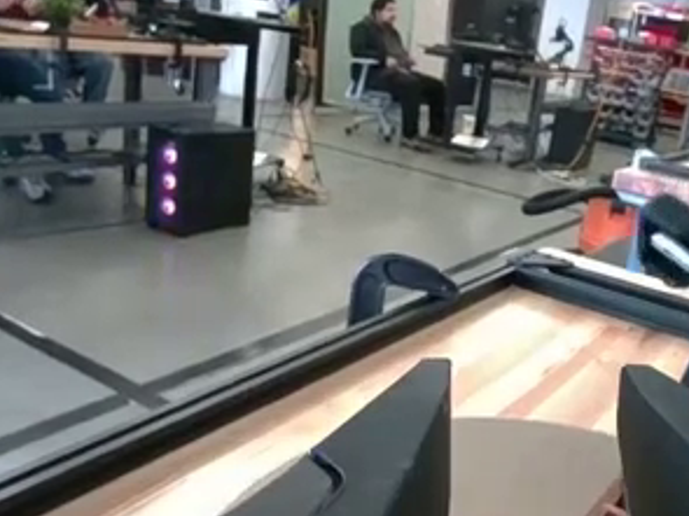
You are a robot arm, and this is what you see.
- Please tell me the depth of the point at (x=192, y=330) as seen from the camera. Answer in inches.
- Around 111.4 in.
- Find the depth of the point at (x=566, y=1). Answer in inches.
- It's roughly 205.2 in from the lens.
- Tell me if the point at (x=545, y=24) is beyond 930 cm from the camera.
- No.
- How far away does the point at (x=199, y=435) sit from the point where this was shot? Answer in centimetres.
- The point at (x=199, y=435) sits about 49.2 cm away.
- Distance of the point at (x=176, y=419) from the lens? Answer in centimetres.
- Maybe 48.6 cm.
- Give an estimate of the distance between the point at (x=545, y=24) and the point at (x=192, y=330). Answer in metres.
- I get 3.647 m.
